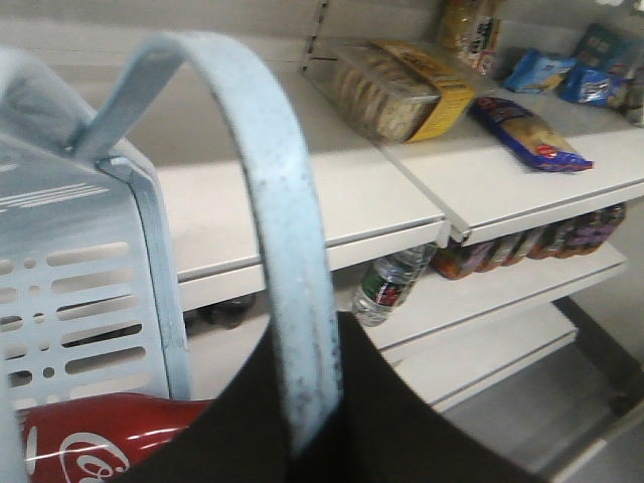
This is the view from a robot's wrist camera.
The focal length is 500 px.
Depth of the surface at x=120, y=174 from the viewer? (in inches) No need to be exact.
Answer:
Approximately 9 in.
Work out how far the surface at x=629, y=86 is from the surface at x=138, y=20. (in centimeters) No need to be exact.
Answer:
Approximately 109 cm.
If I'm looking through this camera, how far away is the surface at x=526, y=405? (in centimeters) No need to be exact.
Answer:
Approximately 142 cm.
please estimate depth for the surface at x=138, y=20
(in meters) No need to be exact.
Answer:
Approximately 0.62 m.
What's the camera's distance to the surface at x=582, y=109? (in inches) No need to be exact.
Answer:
Approximately 45 in.
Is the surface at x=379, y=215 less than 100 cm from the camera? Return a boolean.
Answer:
True
